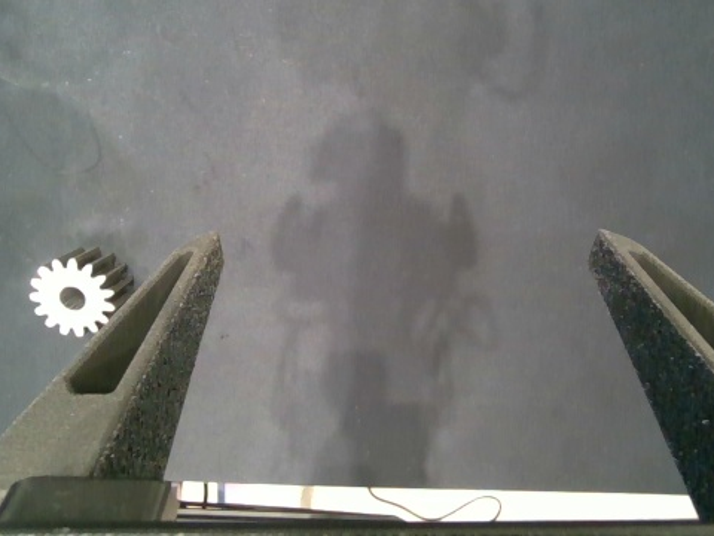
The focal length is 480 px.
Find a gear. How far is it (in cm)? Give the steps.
Pixel: (82, 282)
Edge pixels: (46, 325), (108, 254)
Size in the image = sqrt((108 - 46)^2 + (325 - 254)^2) = 94 px
True size ≈ 5.6 cm
Depth = focal length * true size / size in the image = 480 * 5.6 / 94 = 28.6 cm
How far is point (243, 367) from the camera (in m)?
0.34
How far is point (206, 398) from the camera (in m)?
0.35
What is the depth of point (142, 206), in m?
0.31
